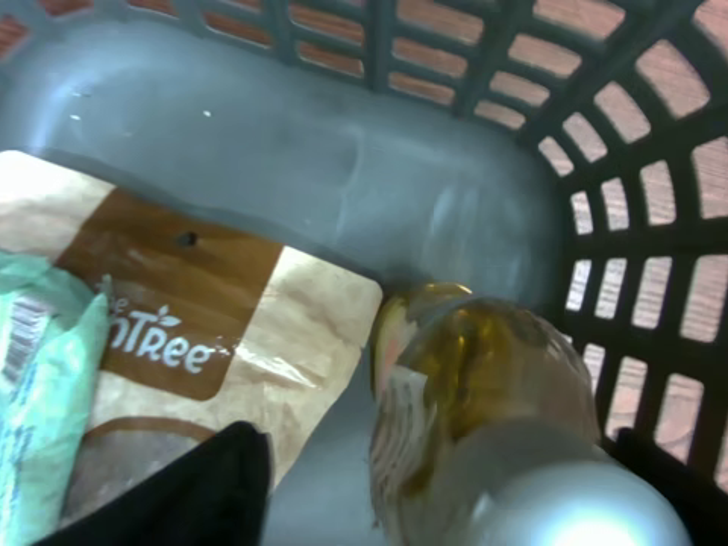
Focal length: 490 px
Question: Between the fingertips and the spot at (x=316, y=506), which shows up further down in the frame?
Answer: The spot at (x=316, y=506).

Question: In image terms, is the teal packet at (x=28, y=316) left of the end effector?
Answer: Yes.

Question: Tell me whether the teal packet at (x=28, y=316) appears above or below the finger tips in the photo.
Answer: Above.

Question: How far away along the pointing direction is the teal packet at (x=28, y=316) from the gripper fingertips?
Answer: 0.058 m.

